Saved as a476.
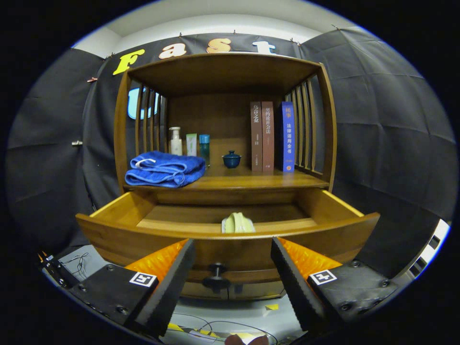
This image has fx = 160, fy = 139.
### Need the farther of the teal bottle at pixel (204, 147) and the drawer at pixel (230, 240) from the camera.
the teal bottle

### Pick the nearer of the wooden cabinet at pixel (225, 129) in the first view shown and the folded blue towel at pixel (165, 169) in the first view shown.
the folded blue towel

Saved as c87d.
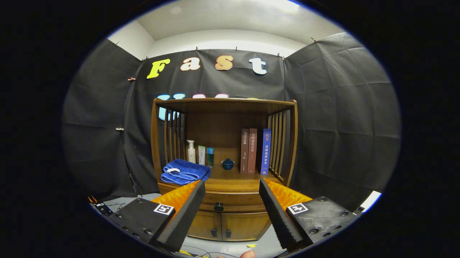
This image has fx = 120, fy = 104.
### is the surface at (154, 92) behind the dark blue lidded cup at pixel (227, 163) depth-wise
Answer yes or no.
yes

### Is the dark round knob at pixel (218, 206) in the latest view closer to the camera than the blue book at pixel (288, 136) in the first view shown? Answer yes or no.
yes

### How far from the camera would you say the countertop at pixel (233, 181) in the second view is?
50.0 cm

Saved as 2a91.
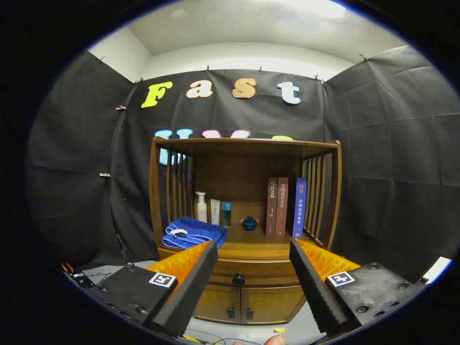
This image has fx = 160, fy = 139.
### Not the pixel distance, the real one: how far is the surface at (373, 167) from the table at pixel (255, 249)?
82.7 cm

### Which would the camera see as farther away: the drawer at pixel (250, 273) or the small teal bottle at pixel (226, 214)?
the small teal bottle

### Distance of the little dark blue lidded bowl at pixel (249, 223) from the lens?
62.1 cm

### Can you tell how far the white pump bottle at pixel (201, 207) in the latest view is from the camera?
66.2 cm

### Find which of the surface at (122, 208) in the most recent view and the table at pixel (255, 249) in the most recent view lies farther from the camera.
the surface at (122, 208) in the most recent view

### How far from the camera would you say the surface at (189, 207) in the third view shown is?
71.7 cm

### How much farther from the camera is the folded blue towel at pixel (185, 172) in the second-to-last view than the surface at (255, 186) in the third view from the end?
10.0 cm

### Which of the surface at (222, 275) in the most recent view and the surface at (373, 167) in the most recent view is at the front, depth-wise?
the surface at (222, 275) in the most recent view

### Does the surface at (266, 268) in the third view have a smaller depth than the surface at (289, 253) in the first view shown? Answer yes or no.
no

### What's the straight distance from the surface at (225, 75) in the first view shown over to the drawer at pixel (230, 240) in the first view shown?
53.2 cm

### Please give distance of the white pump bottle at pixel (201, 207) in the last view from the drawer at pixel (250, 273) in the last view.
38.0 cm

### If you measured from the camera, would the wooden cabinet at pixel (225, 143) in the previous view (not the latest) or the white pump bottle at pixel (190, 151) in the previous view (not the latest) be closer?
the white pump bottle

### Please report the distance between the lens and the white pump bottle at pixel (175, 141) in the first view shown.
56.2 cm

